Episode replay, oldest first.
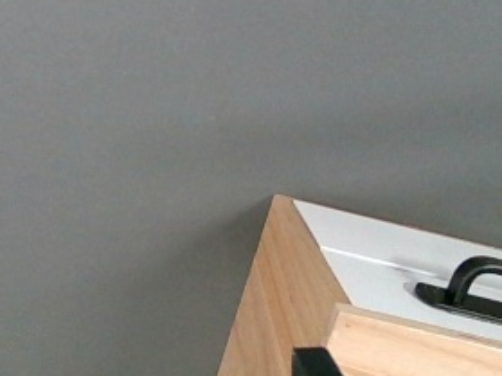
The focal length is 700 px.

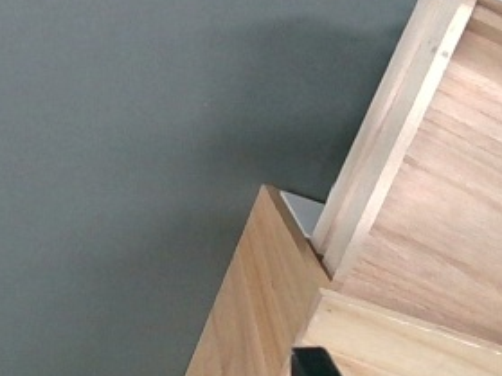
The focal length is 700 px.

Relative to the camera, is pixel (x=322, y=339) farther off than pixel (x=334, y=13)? no
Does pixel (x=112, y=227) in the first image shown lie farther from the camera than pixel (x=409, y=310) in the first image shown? yes
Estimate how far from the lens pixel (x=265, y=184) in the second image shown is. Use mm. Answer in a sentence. Pixel (x=265, y=184) in the second image shown has a depth from the camera of 604mm.
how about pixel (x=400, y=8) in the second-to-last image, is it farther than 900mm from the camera no
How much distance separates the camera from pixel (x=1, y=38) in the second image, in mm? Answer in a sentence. From where the picture was taken, pixel (x=1, y=38) in the second image is about 535mm away.
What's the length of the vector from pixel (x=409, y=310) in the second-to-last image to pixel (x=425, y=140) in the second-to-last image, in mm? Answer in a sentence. As the crow flies, pixel (x=409, y=310) in the second-to-last image to pixel (x=425, y=140) in the second-to-last image is 209mm.
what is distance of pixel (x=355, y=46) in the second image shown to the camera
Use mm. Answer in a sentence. The distance from the camera to pixel (x=355, y=46) in the second image shown is 578mm.
